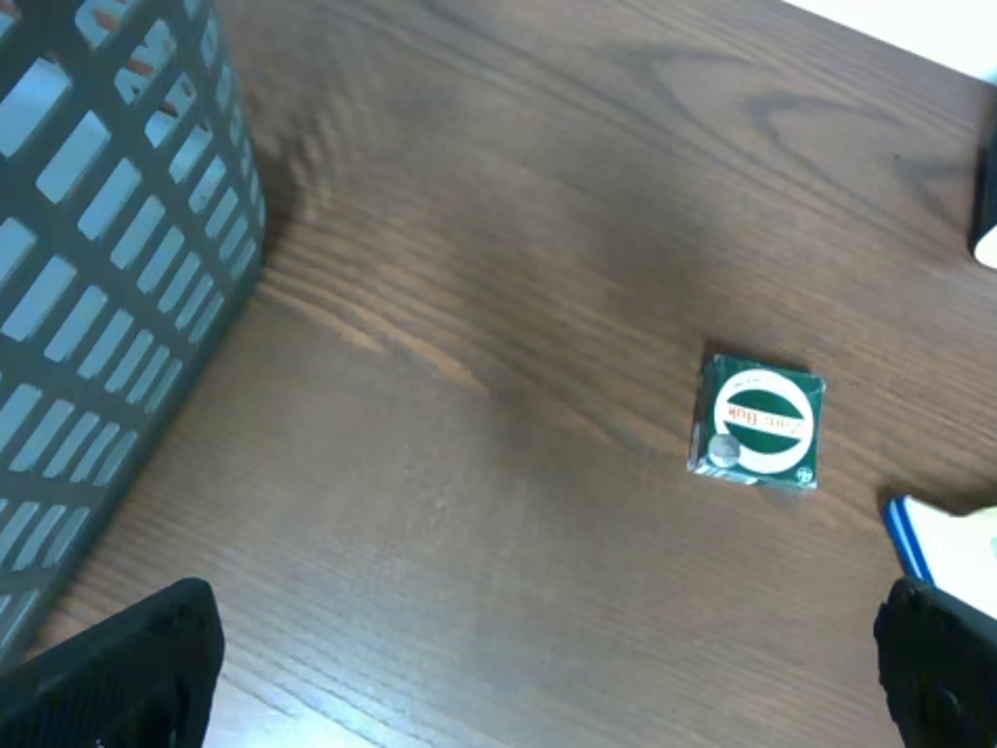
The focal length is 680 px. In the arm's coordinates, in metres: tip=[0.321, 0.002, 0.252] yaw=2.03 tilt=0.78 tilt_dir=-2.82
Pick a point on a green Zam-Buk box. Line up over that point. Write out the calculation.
Green Zam-Buk box: at (759, 401)
Where the gripper would land: (464, 604)
Offset right in the picture ≈ 0.151 m
Offset up in the picture ≈ 0.106 m
Picture right, in the arm's axes = (cos(yaw), sin(yaw)) = (cos(2.03), sin(2.03)) = (-0.443, 0.896)
Picture up, in the arm's axes = (-sin(yaw), cos(yaw)) = (-0.896, -0.443)
Move = offset right × picture right + offset up × picture up = 0.151 × (-0.443, 0.896) + 0.106 × (-0.896, -0.443) = (-0.162, 0.088) m
Target = tip + move = (0.321, 0.002) + (-0.162, 0.088) = (0.159, 0.090) m
Length of the move = √((-0.162)² + 0.088²) = 0.184 m
Lined up before moving (within 0.02 m)? 0.184 ≥ 0.02, so no
